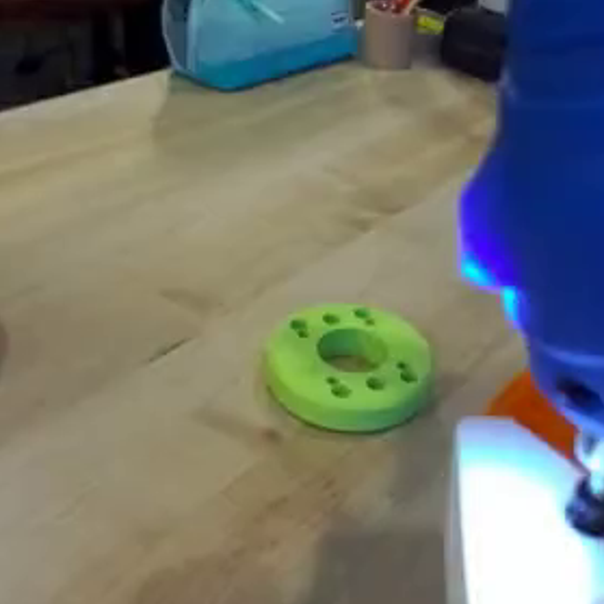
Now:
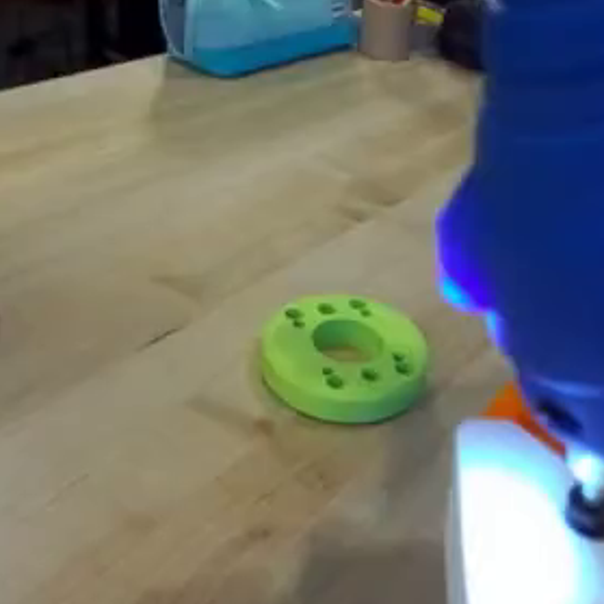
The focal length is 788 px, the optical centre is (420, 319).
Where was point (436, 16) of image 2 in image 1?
[437, 24]
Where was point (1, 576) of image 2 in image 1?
[12, 591]
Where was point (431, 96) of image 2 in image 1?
[434, 104]
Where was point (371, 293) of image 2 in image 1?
[375, 301]
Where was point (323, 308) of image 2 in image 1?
[328, 318]
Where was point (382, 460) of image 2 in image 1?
[387, 468]
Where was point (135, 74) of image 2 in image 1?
[139, 90]
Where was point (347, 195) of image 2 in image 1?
[351, 205]
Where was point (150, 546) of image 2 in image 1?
[159, 558]
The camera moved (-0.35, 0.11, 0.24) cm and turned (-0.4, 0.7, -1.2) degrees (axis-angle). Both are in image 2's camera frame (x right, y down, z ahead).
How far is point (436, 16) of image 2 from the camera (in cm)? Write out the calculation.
In image 1: (437, 24)
Lens distortion: small
Without the rotation = (437, 24) rotated by (0.4, -0.7, 1.2) degrees = (434, 18)
Disparity in x = 434 - 436 = -2 px, too small to triangulate
Estimated depth ~ 94.1 cm
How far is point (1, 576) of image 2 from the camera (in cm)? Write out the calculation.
In image 1: (12, 591)
Lens distortion: small
Without the rotation = (12, 591) rotated by (0.4, -0.7, 1.2) degrees = (-5, 578)
Disparity in x = -5 - 1 = -6 px, too small to triangulate
Estimated depth ~ 29.8 cm
